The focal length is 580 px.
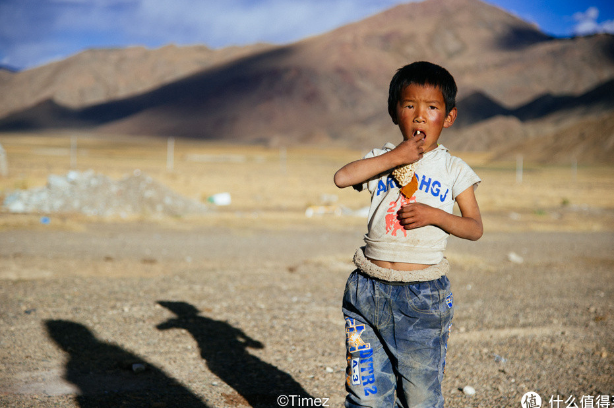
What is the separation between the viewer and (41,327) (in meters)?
5.00

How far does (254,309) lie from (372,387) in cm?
348

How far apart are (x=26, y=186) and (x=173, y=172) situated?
17.5 m

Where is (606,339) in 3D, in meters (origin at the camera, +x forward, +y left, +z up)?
(5.17, -2.67, -1.21)

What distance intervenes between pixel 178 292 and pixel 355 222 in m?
8.29

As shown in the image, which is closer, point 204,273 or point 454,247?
point 204,273

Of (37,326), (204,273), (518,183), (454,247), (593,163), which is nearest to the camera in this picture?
(37,326)

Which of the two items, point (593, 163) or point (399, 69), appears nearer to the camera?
point (399, 69)

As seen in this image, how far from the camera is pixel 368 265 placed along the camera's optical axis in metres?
2.47

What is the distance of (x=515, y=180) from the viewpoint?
39050mm

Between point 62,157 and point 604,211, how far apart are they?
45.3 metres

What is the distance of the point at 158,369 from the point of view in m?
4.16

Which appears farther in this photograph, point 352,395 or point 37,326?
point 37,326

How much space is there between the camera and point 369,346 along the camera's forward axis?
97.3 inches

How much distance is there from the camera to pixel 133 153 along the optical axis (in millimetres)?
72891

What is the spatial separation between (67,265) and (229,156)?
69.3m

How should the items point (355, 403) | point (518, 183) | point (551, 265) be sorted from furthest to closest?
point (518, 183)
point (551, 265)
point (355, 403)

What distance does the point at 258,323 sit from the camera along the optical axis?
211 inches

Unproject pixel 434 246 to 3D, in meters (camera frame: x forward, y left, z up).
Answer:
(2.48, -0.55, -0.18)

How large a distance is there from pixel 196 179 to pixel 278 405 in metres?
27.3

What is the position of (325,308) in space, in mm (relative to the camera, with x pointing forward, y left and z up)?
(5957, -190, -1081)

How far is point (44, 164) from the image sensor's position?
126 feet

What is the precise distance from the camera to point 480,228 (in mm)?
2503
